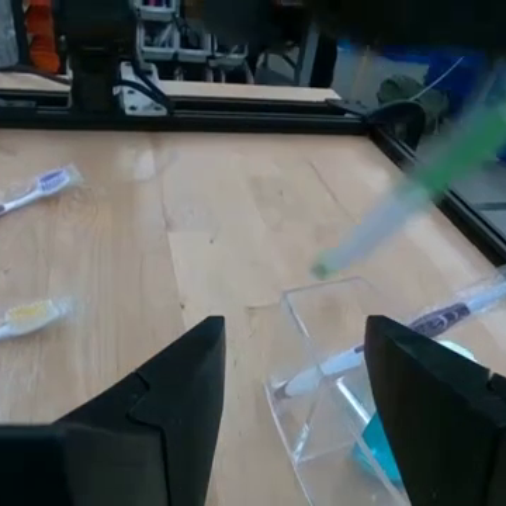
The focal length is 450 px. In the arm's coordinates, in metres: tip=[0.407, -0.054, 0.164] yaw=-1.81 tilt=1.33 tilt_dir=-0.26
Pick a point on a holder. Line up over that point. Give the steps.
Holder: pixel (340, 366)
Going straight down, the gripper lands: below the picture
Offset right in the picture ≈ 0.050 m
Offset up in the picture ≈ 0.090 m
Picture right, in the arm's axes = (cos(yaw), sin(yaw)) = (cos(-1.81), sin(-1.81)) = (-0.237, -0.972)
Picture up, in the arm's axes = (-sin(yaw), cos(yaw)) = (0.972, -0.237)
Move = offset right × picture right + offset up × picture up = 0.050 × (-0.237, -0.972) + 0.090 × (0.972, -0.237) = (0.076, -0.070) m
Target = tip + move = (0.407, -0.054) + (0.076, -0.070) = (0.483, -0.124) m
Length of the move = √(0.076² + (-0.070)²) = 0.103 m
Lined up before moving (within 0.02 m)? 0.103 ≥ 0.02, so no
